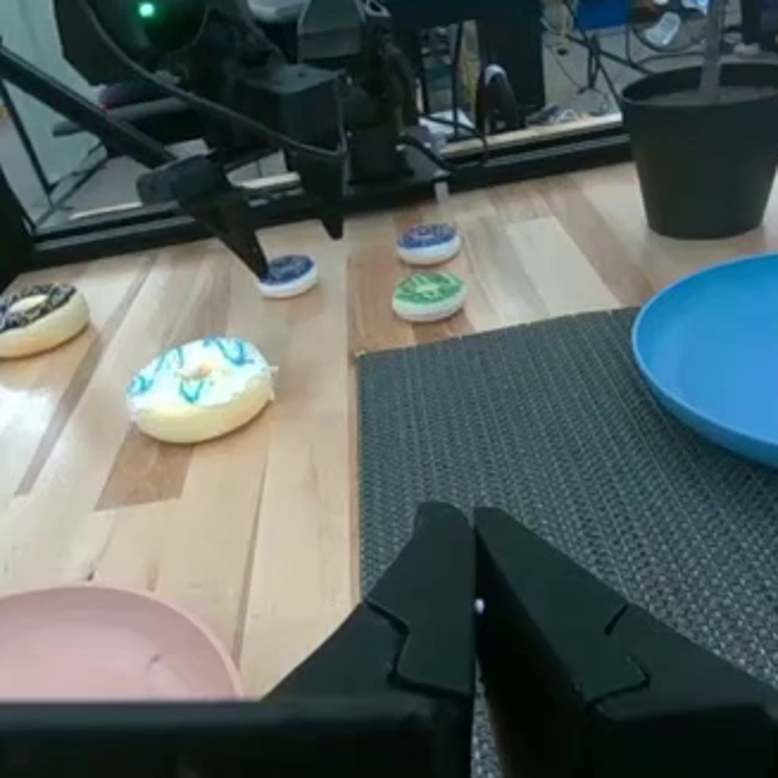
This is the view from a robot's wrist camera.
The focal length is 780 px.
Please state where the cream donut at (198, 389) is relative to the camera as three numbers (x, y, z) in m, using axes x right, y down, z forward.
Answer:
(-0.106, -0.009, 0.427)
